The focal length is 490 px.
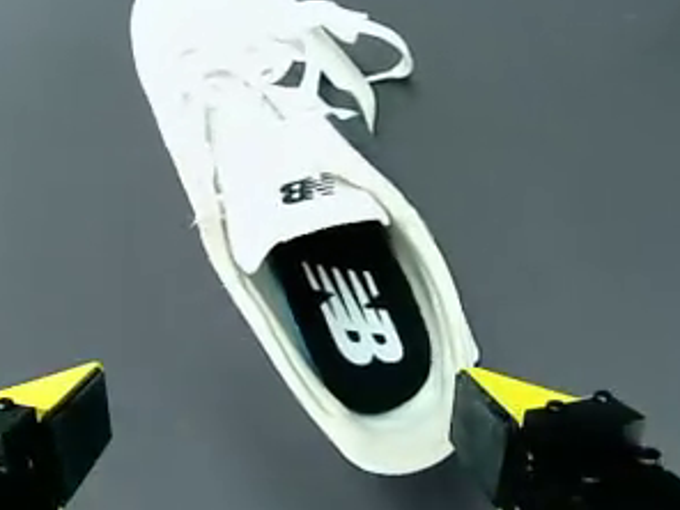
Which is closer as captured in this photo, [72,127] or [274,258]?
[274,258]

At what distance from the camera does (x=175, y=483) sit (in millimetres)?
266

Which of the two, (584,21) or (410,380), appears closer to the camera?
(410,380)

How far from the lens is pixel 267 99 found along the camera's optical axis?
0.18m

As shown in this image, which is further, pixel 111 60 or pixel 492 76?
pixel 111 60

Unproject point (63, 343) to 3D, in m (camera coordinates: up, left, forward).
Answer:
(-0.063, 0.178, 0.275)

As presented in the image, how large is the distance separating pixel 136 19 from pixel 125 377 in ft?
0.69

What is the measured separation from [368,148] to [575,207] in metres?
0.13

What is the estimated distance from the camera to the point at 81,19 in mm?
285

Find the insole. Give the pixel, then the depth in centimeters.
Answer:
(364, 318), 22.6 centimeters

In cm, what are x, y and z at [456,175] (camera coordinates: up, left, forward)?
(4.3, -6.5, 26.1)

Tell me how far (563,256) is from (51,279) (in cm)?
31.7

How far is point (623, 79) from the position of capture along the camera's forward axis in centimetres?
25.4

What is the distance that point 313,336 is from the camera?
0.731 ft

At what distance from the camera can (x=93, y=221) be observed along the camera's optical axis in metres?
0.28

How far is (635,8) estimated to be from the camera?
0.832ft

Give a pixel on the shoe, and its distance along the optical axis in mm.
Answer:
(263, 150), 169 mm

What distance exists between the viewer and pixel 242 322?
266mm
